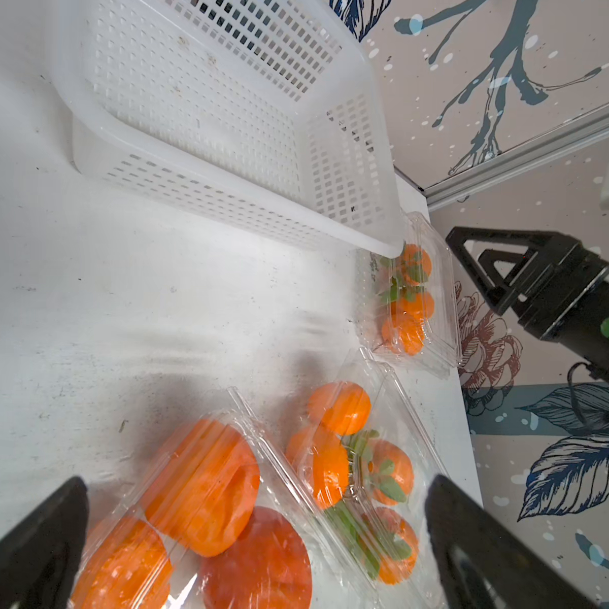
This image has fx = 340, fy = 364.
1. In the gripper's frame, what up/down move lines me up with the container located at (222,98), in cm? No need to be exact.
10 centimetres up.
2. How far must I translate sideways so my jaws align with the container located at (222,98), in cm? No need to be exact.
4 centimetres left.
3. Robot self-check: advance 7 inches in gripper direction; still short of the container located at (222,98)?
Yes.
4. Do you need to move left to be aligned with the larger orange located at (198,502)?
Yes.
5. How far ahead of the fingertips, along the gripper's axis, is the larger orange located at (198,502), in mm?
About 65 millimetres.
